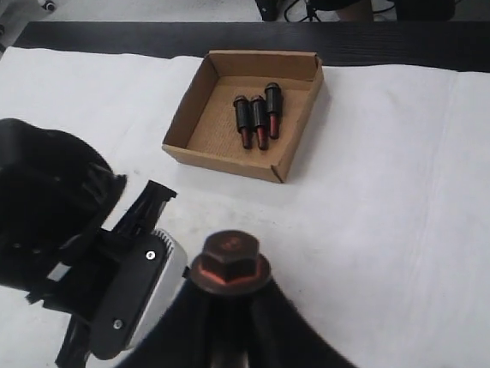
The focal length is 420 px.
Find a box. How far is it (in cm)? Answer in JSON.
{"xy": [225, 161], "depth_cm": 46.9}
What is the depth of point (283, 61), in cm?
51.5
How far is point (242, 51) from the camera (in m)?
0.534
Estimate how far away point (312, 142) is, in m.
0.482
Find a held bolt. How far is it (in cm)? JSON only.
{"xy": [231, 262], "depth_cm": 10.1}
